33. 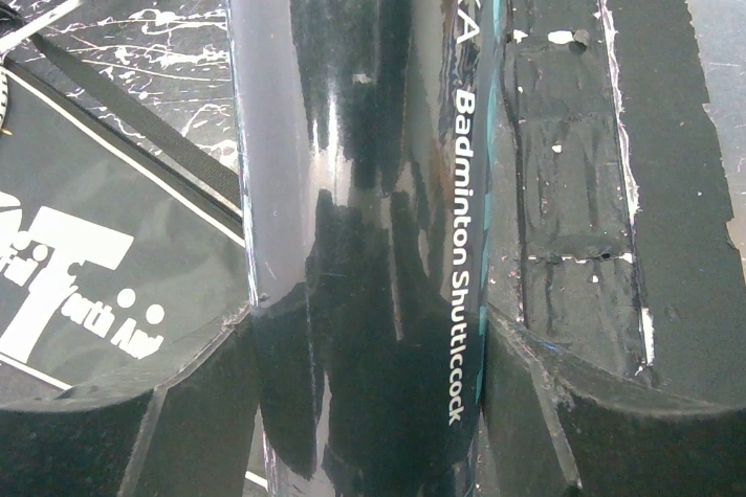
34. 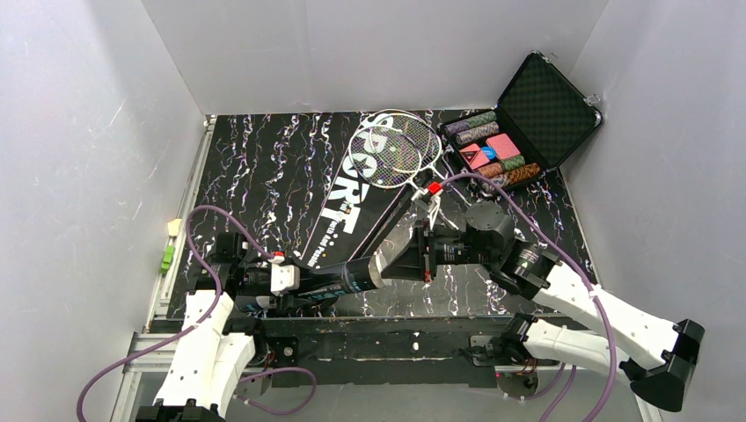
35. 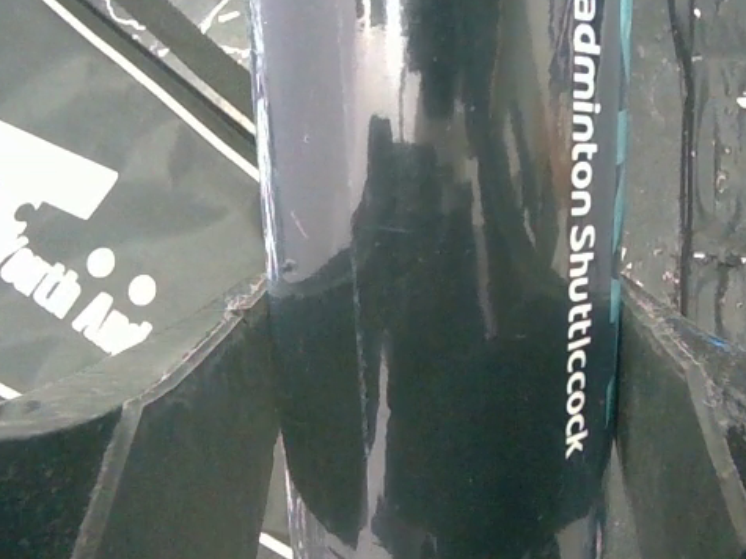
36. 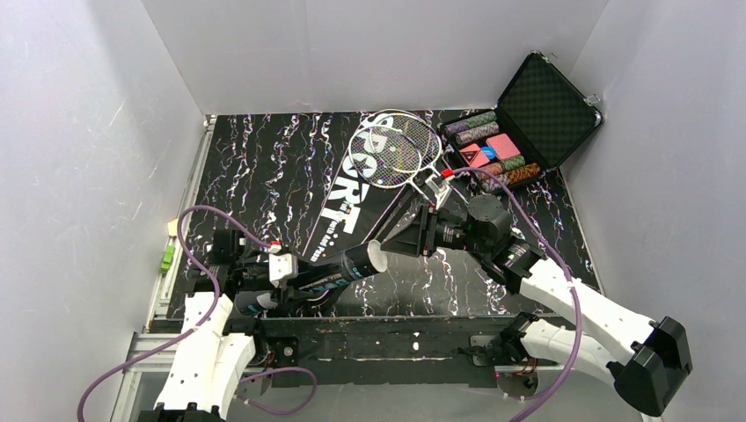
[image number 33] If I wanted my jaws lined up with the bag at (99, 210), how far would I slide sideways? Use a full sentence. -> Taken left-right from the claw, the bag at (99, 210) is located 7.9 inches to the left.
